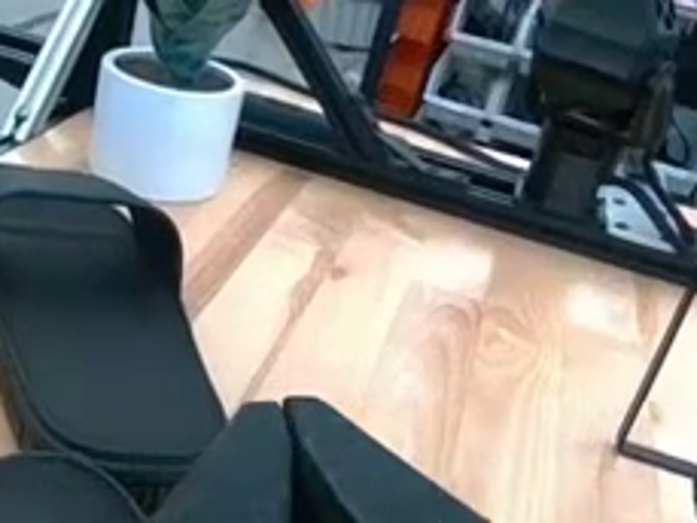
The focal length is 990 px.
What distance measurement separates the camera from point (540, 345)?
0.576m

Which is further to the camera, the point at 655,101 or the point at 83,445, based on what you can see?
the point at 655,101

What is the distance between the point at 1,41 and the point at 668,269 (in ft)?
1.740

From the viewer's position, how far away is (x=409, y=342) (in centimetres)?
54.0

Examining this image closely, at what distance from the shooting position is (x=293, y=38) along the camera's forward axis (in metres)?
0.698

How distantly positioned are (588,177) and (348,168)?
0.165m

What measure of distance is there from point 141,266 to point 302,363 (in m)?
0.093

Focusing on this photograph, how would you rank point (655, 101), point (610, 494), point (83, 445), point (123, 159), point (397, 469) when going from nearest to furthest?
1. point (397, 469)
2. point (83, 445)
3. point (610, 494)
4. point (123, 159)
5. point (655, 101)

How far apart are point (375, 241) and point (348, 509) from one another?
566 millimetres

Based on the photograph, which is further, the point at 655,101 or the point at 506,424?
the point at 655,101

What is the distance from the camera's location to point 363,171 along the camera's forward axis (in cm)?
71.9

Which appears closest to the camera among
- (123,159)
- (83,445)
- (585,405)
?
(83,445)

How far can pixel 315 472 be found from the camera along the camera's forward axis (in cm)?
8.6

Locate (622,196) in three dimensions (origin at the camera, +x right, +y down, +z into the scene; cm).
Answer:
(19.2, -4.7, 75.1)

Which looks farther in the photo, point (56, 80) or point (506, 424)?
point (56, 80)

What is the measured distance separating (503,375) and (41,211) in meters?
0.254

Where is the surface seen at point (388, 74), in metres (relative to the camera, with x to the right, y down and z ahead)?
(0.085, -0.455, 2.448)

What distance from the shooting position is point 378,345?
0.528 meters

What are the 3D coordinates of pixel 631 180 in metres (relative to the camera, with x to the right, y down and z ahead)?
(0.198, -0.058, 0.750)

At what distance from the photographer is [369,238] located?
25.40 inches

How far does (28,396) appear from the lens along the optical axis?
14.32 inches

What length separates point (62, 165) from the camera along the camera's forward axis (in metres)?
0.625

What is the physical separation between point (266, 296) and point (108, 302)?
122mm
